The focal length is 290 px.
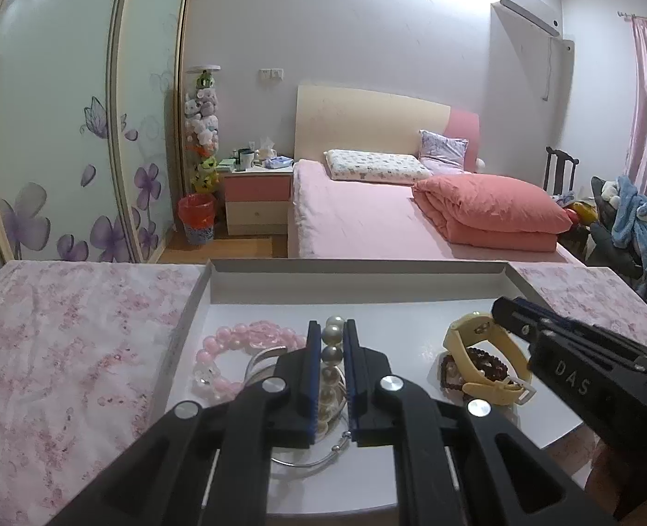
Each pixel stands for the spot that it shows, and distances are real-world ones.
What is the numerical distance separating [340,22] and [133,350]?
7.262ft

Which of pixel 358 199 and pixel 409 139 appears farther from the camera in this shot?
pixel 409 139

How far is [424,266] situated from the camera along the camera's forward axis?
27.4 cm

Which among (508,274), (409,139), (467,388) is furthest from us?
(409,139)

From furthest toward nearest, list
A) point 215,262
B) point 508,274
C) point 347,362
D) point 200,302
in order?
point 508,274 → point 215,262 → point 200,302 → point 347,362

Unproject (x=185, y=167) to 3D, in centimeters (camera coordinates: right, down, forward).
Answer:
(-101.4, -69.0, 182.4)

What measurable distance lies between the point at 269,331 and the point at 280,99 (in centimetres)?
197.4

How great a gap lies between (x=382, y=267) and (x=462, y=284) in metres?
0.095

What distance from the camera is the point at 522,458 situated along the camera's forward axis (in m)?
0.044

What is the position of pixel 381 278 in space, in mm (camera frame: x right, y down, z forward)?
(55, 15, 270)

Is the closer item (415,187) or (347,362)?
(347,362)

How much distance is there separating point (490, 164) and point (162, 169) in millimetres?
2637

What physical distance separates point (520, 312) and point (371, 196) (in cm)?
136.5

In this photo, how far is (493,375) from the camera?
0.596ft

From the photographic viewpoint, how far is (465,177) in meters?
1.151

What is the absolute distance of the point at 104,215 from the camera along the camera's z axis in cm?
103.3

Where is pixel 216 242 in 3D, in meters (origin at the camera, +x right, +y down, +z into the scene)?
(-0.721, -0.138, 1.826)

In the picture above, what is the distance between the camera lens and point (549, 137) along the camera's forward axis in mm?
2021

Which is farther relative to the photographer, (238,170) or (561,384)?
(238,170)

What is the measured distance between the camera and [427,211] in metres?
1.289

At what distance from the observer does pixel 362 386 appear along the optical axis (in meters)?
0.079

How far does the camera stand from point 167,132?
1.583 meters

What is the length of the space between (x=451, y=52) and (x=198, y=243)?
2.392 m
